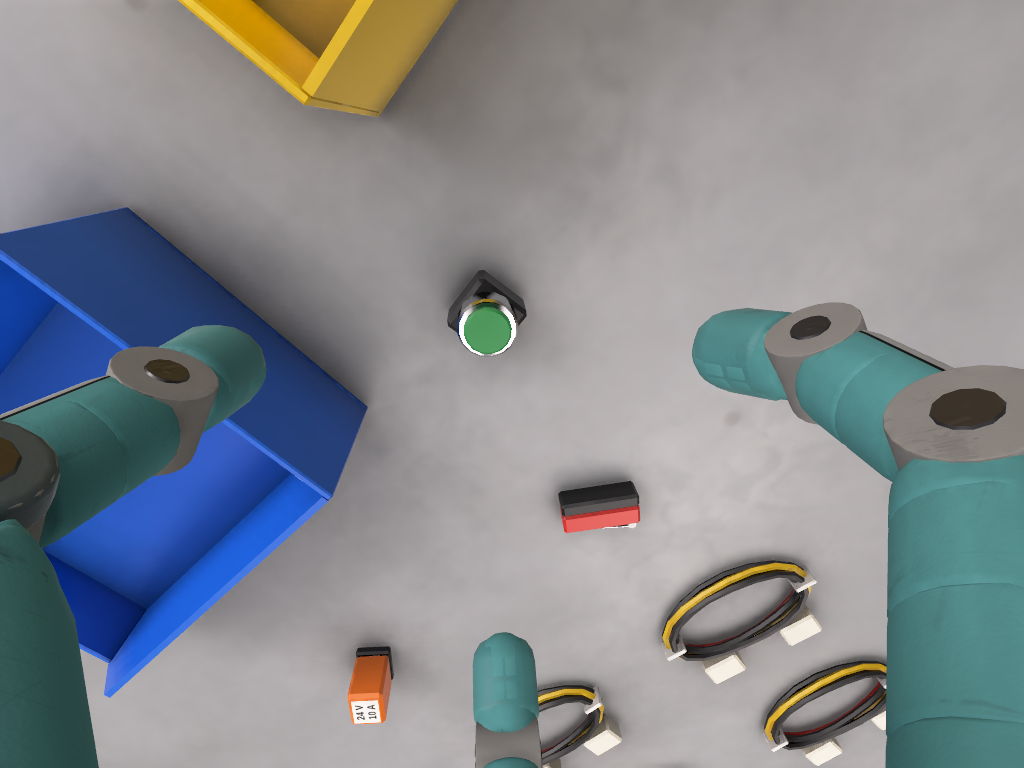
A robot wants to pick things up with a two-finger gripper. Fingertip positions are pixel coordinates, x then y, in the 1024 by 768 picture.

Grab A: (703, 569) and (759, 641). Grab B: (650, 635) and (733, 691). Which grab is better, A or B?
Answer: A

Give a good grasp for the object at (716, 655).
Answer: [[721, 567], [751, 657]]

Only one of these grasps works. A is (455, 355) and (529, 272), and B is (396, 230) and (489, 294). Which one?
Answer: A

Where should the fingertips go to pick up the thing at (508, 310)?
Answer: [[443, 278], [527, 340]]

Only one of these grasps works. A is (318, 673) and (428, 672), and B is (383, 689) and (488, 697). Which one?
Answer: A

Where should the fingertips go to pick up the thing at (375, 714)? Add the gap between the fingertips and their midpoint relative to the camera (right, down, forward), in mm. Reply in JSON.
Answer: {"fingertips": [[340, 672], [408, 667]], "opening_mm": 44, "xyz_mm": [-90, 187, 361]}

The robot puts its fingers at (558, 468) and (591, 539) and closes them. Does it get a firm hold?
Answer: Yes

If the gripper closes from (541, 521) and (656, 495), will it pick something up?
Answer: Yes

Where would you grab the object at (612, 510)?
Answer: [[525, 505], [666, 498]]

